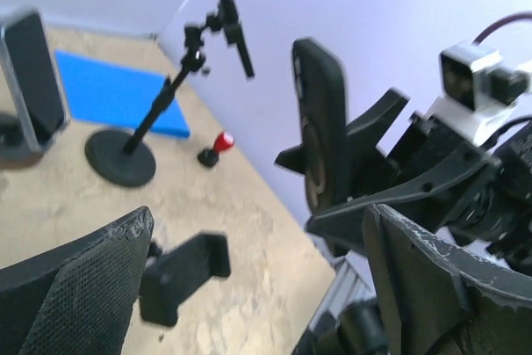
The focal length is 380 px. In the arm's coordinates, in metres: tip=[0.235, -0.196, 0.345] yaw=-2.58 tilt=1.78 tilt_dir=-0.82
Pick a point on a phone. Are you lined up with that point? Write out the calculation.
Phone: pixel (19, 35)
Where the gripper would land if lowered straight down: below the picture
Offset right in the picture ≈ -0.192 m
Offset up in the picture ≈ 0.269 m
Picture right, in the arm's axes = (cos(yaw), sin(yaw)) = (cos(-2.58), sin(-2.58)) = (-0.846, -0.533)
Picture up, in the arm's axes = (-sin(yaw), cos(yaw)) = (0.533, -0.846)
Move = offset right × picture right + offset up × picture up = -0.192 × (-0.846, -0.533) + 0.269 × (0.533, -0.846) = (0.306, -0.125) m
Target = tip + move = (0.235, -0.196) + (0.306, -0.125) = (0.541, -0.321) m
Distance to move = √(0.306² + (-0.125)²) = 0.331 m
Lined up (within 0.02 m)? 0.331 ≥ 0.02, so no
